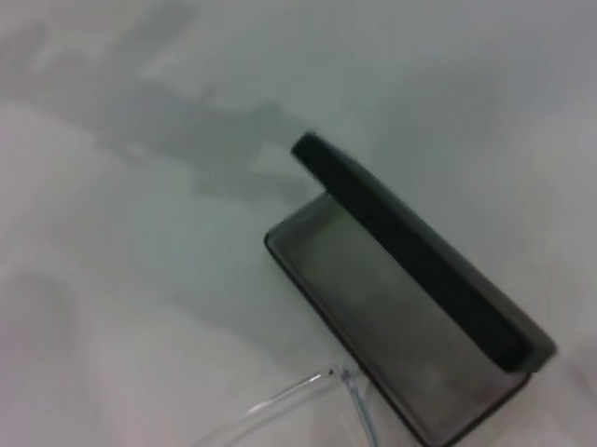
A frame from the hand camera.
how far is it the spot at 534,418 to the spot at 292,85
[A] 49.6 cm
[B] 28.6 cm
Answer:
B
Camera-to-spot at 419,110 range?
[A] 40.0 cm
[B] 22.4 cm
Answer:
A
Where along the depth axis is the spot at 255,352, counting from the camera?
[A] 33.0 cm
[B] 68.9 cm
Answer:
A
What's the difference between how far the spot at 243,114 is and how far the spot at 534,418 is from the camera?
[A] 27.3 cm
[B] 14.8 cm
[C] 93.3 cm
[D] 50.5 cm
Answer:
B
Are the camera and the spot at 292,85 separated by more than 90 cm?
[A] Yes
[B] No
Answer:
B
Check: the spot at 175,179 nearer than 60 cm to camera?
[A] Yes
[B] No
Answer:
A
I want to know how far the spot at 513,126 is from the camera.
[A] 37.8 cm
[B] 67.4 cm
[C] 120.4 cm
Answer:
A
